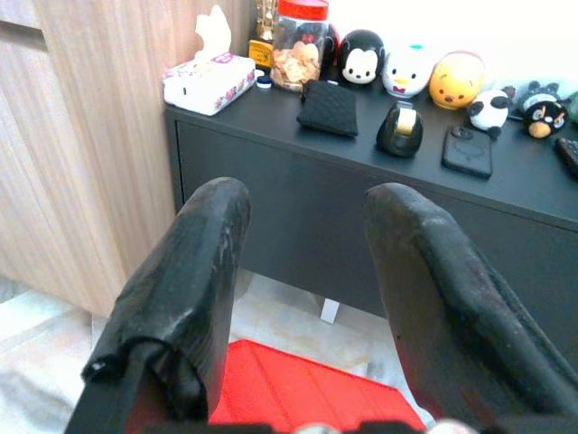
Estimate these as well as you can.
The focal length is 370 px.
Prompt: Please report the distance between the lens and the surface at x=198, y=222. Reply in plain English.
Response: Looks like 0.069 m.

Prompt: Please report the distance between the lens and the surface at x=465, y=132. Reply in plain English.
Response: Looks like 0.662 m.

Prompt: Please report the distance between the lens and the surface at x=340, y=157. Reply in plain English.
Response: Looks like 0.569 m.

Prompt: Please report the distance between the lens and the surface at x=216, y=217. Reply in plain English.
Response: Looks like 0.072 m.

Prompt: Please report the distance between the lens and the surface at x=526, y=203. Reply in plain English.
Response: Looks like 0.523 m.

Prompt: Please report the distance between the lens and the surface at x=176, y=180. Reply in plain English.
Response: Looks like 0.712 m.

